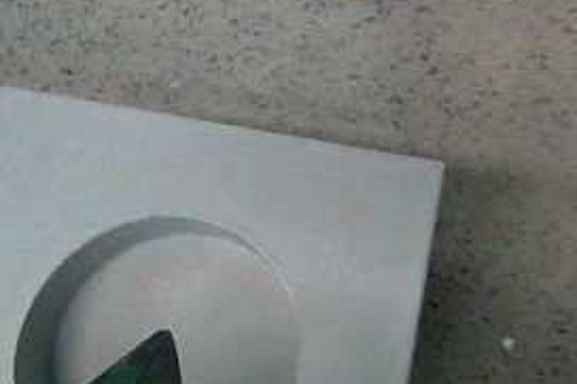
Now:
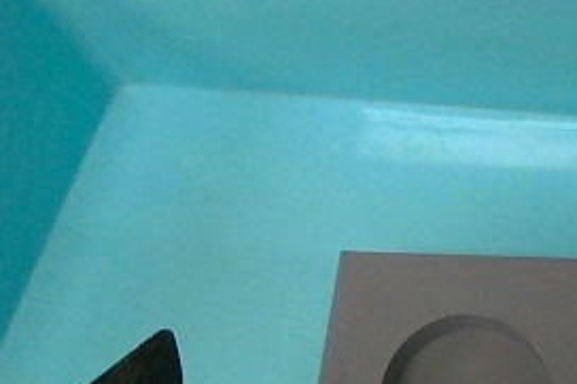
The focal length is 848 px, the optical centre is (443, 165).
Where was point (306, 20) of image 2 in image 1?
out of view
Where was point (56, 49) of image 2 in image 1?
out of view
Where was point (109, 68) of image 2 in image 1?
out of view
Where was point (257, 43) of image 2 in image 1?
out of view
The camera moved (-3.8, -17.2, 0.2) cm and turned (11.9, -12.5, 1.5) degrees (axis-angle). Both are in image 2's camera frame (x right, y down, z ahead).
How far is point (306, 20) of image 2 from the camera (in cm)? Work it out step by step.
In image 1: out of view, so can't triangulate
Depth ~ 35.5 cm
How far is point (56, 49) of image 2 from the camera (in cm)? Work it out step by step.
In image 1: out of view, so can't triangulate
Depth ~ 38.4 cm
